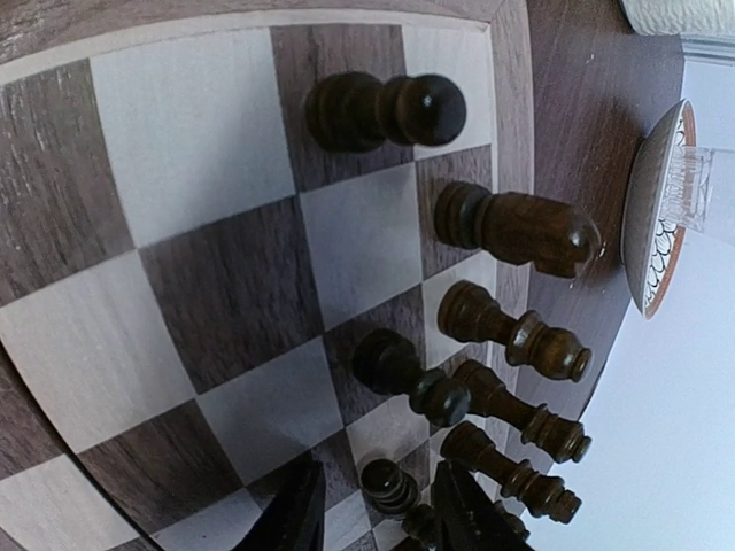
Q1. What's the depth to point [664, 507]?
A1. It's 11.6 in away.

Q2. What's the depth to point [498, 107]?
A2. It's 3.9 in away.

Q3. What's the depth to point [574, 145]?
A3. It's 7.3 in away.

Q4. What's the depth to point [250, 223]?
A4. It's 2.6 in away.

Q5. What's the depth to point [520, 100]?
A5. It's 4.1 in away.

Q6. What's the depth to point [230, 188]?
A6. It's 2.4 in away.

